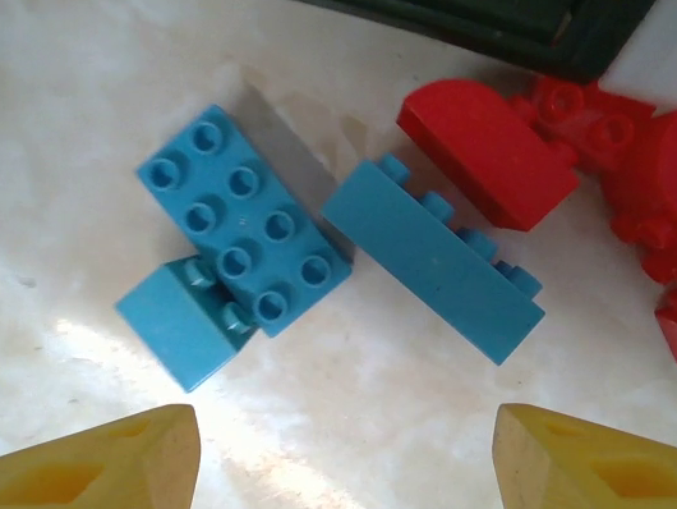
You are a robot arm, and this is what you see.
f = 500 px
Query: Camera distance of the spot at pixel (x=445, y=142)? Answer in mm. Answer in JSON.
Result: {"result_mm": 129}
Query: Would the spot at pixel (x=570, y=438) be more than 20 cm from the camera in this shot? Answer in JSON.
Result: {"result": false}
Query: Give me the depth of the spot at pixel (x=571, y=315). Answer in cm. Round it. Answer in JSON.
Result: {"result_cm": 16}
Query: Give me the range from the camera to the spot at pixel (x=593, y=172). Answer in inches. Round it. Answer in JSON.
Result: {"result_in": 6}
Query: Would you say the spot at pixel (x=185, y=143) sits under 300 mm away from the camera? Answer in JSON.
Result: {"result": true}
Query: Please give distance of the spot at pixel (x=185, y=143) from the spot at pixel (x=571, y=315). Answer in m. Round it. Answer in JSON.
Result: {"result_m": 0.13}
